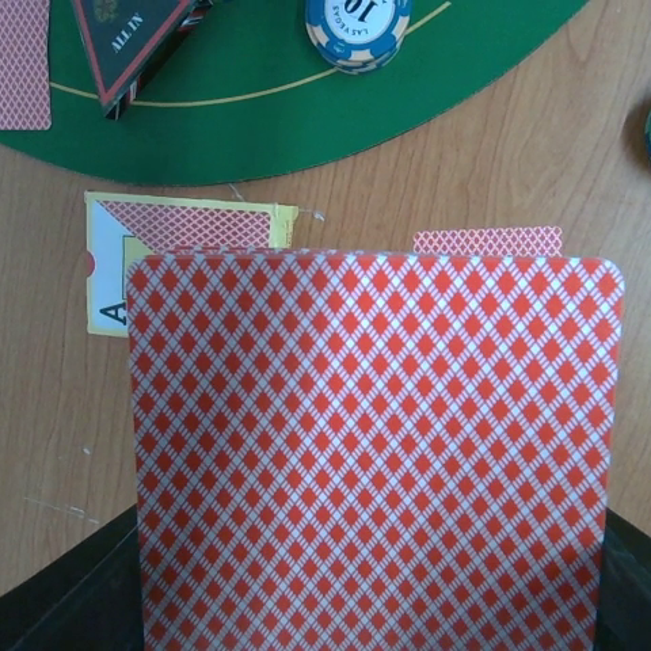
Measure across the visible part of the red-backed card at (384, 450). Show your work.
Physical size ≈ 6.3 cm
Edge pixels: (136, 450), (608, 450)
Size in the image = 608 − 136 = 472 px
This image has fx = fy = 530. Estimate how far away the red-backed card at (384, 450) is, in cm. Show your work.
Depth = focal length × physical size / size in the image = 530 × 6.3 / 472 = 7.1 cm
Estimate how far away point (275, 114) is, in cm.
23.3
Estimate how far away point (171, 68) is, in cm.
23.7
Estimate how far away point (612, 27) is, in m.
0.208
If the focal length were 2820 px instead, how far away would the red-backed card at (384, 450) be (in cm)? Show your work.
Depth = focal length × physical size / size in the image = 2820 × 6.3 / 472 = 37.6 cm
